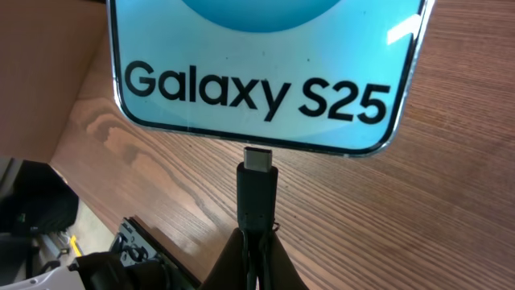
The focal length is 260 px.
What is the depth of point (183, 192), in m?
0.468
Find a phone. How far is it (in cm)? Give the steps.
Position in the image: (265, 64)
Edges: (113, 78), (411, 78)
Apparent size = 411 − 113 = 298 px
Real size ≈ 6.9 cm
Depth = focal length × real size / apparent size = 260 × 6.9 / 298 = 6.0 cm
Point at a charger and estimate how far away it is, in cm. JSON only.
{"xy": [257, 189], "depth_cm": 8.5}
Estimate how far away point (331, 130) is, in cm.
6.0
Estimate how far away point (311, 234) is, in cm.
34.8
